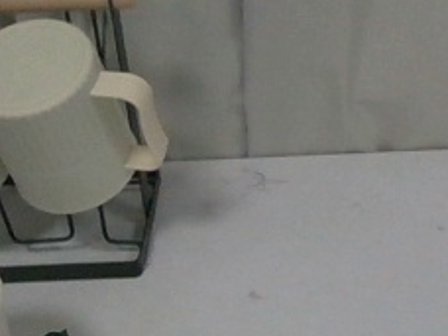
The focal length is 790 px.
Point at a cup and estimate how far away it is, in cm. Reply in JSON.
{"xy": [46, 103], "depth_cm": 42.5}
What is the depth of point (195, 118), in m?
0.634
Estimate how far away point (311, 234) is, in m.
0.567
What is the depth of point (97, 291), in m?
0.518
